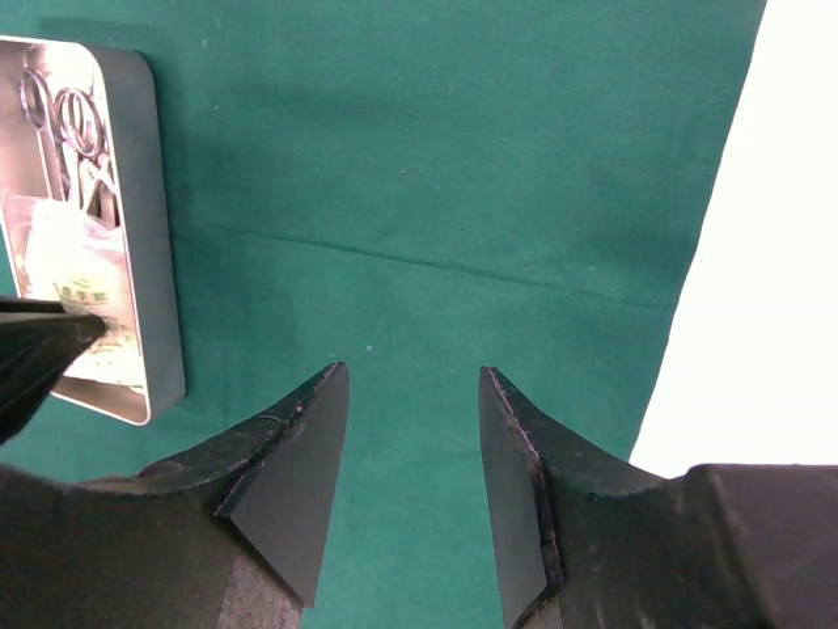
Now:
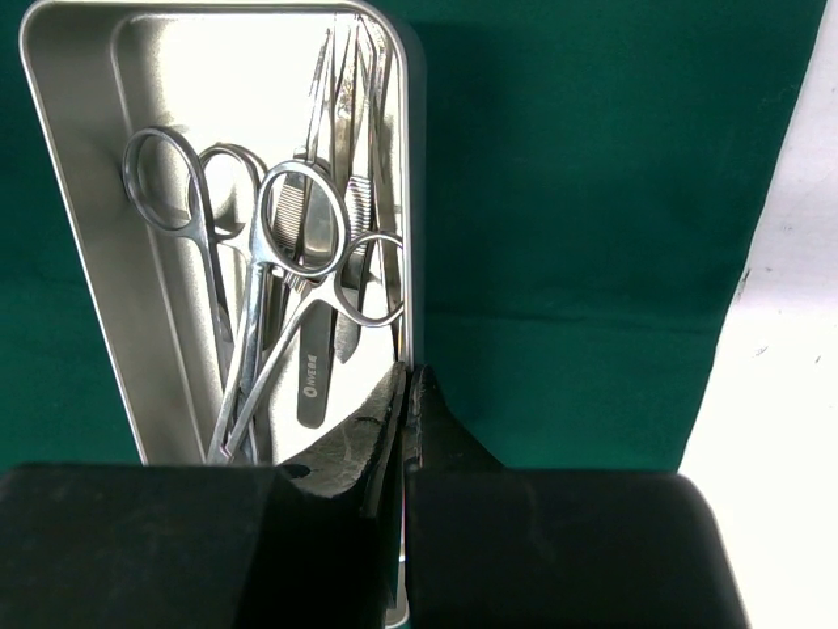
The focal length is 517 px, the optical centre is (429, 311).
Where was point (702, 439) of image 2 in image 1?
[656, 420]
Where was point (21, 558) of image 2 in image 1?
on the gripper
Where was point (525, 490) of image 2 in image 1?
on the gripper
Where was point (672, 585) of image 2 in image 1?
on the gripper
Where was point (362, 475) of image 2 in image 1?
on the gripper
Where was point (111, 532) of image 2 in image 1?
on the gripper
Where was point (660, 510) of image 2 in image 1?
on the gripper
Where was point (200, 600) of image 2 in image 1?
on the gripper
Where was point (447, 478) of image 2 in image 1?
on the gripper
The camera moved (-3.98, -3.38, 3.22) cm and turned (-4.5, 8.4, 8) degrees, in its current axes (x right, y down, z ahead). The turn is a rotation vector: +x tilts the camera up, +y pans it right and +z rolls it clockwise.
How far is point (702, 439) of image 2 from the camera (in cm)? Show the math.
Match in image 1: (656, 420)
Lens distortion: small
With the camera's turn undone = (656, 420) rotated by (4.5, -8.4, -8) degrees = (578, 348)
Parallax in x = 578 − 702 = -124 px
Pixels from centre = 578 − 429 = 149 px
Depth = (focal length × move right − pixels from centre × move ahead) ÷ parallax = (517 × (-3.98) − 149 × 3.22) ÷ (-124) = (-2057.66 − 479.78) ÷ (-124) = -2537.44 ÷ (-124) = 20.5 cm
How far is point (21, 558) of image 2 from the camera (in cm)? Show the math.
Match in image 1: it moves with the camera, so can't triangulate
Depth by eye ≈ 3.0 cm
